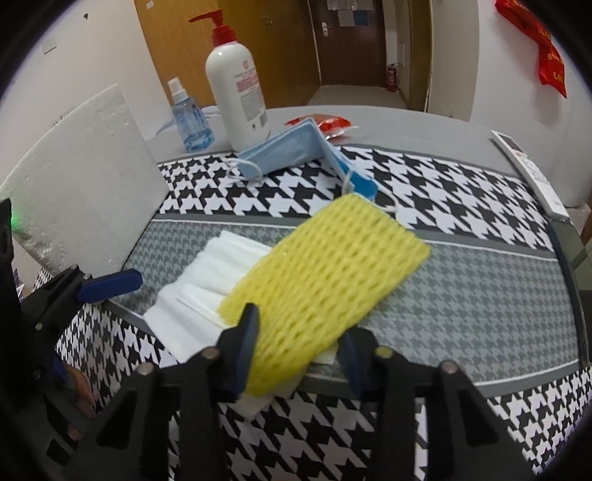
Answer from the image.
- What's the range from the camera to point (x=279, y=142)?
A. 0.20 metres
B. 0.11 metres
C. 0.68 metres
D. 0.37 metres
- A.
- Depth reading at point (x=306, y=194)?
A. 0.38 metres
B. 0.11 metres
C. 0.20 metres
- C.
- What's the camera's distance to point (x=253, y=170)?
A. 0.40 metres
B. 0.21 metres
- B.
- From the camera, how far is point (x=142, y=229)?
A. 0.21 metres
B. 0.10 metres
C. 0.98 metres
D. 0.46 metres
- A.
